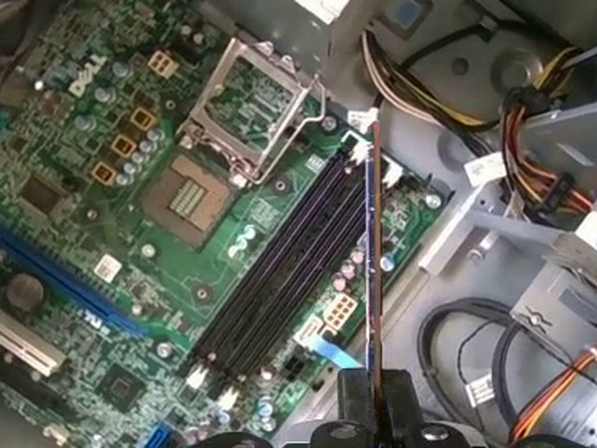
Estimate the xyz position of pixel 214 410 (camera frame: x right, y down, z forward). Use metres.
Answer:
(-0.048, 0.106, 0.362)

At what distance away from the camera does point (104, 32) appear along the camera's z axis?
346 millimetres

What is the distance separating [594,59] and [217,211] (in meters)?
0.202

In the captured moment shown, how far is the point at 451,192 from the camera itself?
35.5 centimetres

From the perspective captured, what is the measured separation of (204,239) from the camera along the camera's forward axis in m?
0.350

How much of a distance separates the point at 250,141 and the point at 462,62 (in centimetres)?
12.7

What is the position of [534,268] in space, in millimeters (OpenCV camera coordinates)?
(138, 26, 361)

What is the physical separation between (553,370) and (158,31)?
297 millimetres

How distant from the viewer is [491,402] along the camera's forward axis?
363mm

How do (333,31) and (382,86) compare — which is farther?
(382,86)

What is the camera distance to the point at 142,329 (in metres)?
0.358

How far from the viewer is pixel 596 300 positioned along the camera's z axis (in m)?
0.307

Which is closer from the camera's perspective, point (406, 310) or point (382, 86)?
point (382, 86)

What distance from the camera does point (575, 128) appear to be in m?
0.254

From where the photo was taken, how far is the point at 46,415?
0.365 metres

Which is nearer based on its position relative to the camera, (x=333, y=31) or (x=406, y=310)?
(x=333, y=31)

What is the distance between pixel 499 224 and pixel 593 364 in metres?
0.095

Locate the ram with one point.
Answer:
(371, 254)
